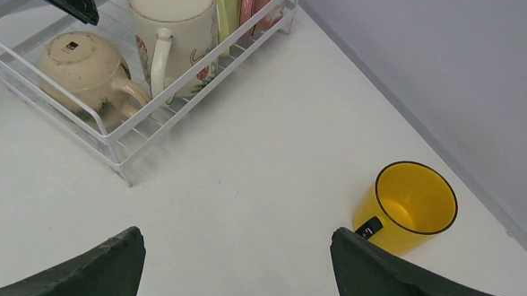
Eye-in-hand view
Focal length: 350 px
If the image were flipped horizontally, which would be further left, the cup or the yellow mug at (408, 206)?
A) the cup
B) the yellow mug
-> B
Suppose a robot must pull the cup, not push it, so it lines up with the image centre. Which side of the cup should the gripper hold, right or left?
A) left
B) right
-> B
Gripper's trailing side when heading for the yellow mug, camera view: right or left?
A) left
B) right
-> A
